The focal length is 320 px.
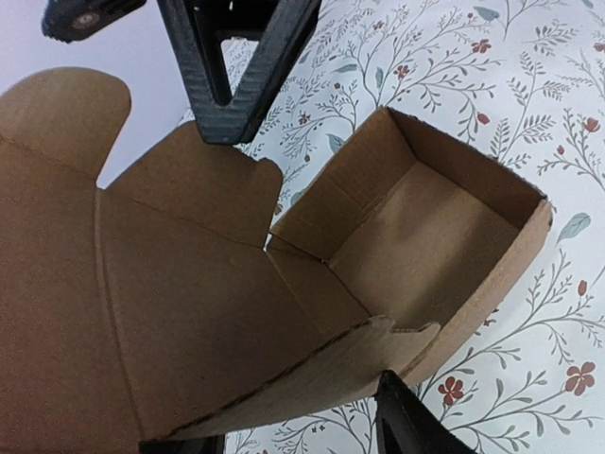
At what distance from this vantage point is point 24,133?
81 millimetres

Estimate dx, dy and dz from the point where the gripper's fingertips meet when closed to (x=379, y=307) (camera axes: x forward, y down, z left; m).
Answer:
(0.106, 0.002, -0.051)

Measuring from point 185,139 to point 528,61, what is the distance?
0.810 ft

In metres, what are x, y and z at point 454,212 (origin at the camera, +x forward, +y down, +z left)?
(0.183, -0.006, -0.095)

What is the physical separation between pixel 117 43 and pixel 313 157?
1.263ft

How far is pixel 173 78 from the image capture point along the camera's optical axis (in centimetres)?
47.7

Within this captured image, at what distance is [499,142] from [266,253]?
16.7cm

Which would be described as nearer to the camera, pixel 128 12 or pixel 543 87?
pixel 128 12

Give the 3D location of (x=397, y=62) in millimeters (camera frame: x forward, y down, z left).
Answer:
(263, -146, -90)

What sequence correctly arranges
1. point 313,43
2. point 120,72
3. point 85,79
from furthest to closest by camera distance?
point 120,72 > point 313,43 > point 85,79

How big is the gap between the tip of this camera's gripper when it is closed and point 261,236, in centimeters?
9.2

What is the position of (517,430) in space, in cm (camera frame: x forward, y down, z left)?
(11.8, 10.9, -11.4)

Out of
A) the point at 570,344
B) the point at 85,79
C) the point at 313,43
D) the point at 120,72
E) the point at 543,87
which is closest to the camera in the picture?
the point at 85,79

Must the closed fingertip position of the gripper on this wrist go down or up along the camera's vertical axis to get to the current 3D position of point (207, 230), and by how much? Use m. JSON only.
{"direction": "up", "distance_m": 0.049}

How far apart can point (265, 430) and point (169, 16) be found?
25.6 centimetres

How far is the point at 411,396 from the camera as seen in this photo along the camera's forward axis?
7.5 centimetres

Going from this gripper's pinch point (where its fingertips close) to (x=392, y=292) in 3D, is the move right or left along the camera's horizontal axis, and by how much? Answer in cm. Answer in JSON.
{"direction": "right", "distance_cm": 5.9}

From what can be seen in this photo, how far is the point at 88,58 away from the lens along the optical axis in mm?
371

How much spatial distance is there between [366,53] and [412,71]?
0.222 feet

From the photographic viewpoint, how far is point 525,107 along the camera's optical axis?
0.177 m

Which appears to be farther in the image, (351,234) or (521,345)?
(351,234)

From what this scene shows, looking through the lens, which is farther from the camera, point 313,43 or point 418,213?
point 313,43

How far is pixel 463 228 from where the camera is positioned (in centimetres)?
17.8

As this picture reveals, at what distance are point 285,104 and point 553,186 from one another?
0.273 metres

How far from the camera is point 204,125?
113mm

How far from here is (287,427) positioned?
198 millimetres

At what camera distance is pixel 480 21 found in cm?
22.2
